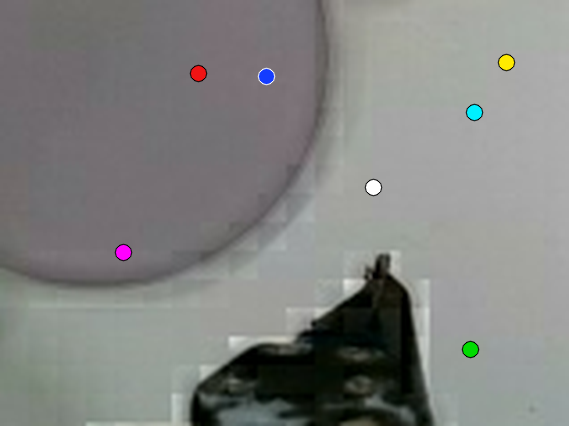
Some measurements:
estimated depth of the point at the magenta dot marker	56.5 cm
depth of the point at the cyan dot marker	56.1 cm
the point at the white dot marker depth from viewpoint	56.2 cm
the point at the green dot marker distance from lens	56.5 cm
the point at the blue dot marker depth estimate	55.5 cm
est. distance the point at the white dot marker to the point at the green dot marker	9.5 cm
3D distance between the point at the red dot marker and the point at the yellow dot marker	15.8 cm
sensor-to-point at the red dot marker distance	55.6 cm
